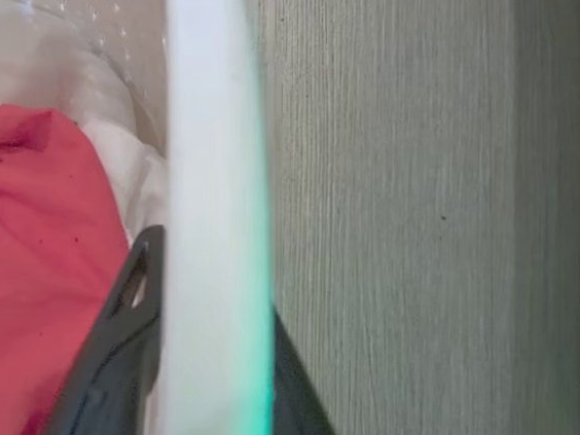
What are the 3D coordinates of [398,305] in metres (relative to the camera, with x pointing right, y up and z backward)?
(0.043, -0.035, -0.229)

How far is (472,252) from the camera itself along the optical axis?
0.24m

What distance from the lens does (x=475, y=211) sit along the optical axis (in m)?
0.23

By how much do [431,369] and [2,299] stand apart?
0.18 metres

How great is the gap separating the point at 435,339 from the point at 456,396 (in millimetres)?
29

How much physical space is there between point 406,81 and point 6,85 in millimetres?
160

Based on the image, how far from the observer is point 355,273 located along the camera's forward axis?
0.732ft

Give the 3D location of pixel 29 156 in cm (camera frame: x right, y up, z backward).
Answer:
(-8.8, 2.0, -15.8)

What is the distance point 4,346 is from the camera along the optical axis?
0.498 ft

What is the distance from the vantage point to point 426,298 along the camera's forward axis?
23.3 centimetres

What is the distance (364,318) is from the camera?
22.5 centimetres

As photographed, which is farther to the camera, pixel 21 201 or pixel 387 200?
pixel 387 200

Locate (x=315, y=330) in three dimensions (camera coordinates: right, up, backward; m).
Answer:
(0.009, -0.046, -0.223)

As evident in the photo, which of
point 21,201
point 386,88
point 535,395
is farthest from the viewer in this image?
point 535,395

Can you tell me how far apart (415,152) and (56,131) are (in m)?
0.14

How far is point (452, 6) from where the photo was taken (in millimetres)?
222

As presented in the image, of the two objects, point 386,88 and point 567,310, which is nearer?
point 386,88

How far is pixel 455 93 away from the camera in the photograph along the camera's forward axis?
0.23m

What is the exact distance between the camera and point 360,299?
0.22 m

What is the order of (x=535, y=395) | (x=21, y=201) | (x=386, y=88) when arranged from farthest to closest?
1. (x=535, y=395)
2. (x=386, y=88)
3. (x=21, y=201)

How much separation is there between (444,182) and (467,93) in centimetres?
3.9

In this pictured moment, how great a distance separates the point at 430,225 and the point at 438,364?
0.06 m

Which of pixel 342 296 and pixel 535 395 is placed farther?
pixel 535 395
